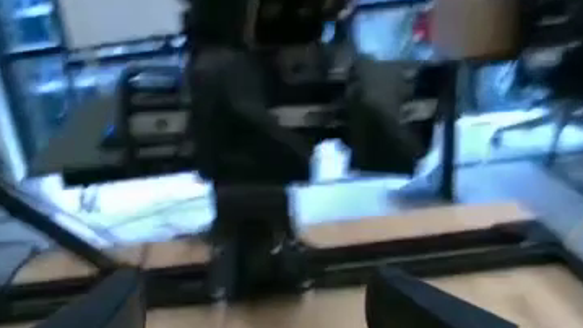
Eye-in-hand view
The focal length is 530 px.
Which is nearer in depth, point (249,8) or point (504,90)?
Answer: Point (249,8).
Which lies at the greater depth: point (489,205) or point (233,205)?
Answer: Point (489,205).
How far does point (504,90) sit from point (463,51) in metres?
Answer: 1.52 metres.
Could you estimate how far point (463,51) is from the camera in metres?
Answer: 2.31 metres.
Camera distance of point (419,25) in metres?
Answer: 2.77 metres.
